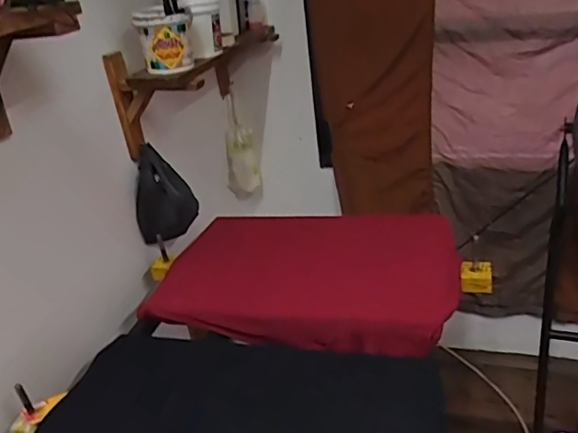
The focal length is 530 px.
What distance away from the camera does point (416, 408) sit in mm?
926

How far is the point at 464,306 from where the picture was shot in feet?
6.352

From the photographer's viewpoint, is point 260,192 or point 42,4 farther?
point 260,192

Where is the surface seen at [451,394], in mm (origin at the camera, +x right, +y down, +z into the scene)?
(533, 583, 1737)

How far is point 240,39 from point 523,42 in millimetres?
836

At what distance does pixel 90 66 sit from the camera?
1116 mm

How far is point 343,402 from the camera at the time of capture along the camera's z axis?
37.18 inches

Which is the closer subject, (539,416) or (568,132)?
(568,132)

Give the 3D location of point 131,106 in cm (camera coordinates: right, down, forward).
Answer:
(-35.9, -25.0, 121.0)

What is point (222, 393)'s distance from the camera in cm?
95.4

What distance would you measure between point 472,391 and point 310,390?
102.5 centimetres

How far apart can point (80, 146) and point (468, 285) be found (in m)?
0.889

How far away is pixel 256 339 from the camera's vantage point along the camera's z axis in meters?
1.081

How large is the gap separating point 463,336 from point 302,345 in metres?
1.130

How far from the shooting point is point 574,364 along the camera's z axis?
193.3cm

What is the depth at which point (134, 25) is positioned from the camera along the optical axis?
108.4 centimetres

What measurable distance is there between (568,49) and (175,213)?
1287 millimetres

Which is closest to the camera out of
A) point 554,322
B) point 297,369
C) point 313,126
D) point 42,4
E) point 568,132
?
point 42,4

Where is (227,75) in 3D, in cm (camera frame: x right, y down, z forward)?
(-19.0, -43.2, 163.0)

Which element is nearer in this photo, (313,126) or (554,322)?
(313,126)

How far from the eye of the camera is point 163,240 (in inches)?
52.73

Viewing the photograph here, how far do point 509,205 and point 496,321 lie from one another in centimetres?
48.1

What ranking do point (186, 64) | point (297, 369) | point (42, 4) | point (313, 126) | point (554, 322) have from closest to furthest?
point (42, 4)
point (297, 369)
point (186, 64)
point (313, 126)
point (554, 322)
